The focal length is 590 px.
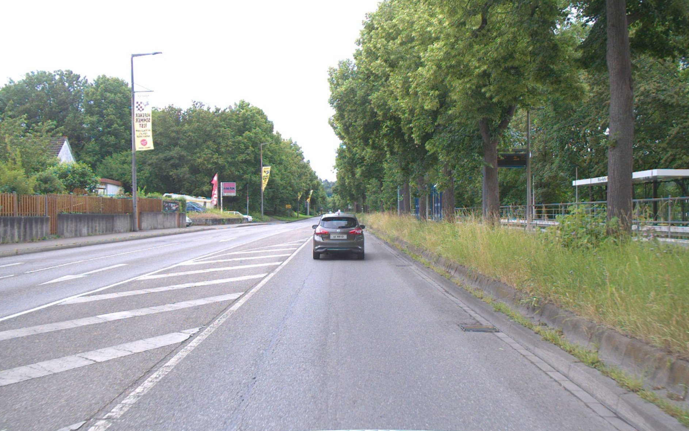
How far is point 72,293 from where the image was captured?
11.2 metres

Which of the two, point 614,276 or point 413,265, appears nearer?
point 614,276

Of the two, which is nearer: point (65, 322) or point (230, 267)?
point (65, 322)

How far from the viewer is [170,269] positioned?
15710 mm

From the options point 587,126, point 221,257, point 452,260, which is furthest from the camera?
point 587,126

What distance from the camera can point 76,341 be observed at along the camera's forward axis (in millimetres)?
6953

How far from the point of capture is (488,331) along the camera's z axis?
25.6 ft

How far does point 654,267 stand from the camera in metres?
6.53

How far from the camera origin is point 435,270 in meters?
14.7

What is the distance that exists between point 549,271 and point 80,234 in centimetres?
2823

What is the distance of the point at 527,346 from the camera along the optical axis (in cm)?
696

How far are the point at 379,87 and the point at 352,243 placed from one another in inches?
377

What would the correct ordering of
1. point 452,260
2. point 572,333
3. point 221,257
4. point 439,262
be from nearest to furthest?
point 572,333, point 452,260, point 439,262, point 221,257

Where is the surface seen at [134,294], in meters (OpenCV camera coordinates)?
(-3.90, 1.40, 10.98)

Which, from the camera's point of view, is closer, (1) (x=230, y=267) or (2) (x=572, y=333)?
(2) (x=572, y=333)

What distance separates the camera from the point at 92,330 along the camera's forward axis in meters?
7.61

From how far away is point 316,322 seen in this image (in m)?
8.18

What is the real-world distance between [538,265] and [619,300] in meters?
2.39

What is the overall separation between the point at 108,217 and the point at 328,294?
1062 inches

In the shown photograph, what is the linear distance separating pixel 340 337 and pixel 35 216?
24.0 meters

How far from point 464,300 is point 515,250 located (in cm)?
130

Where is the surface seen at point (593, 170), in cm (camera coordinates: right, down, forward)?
(1730, -297, 4061)

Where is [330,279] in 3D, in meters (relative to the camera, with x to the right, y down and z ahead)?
(-0.33, 1.42, 13.69)
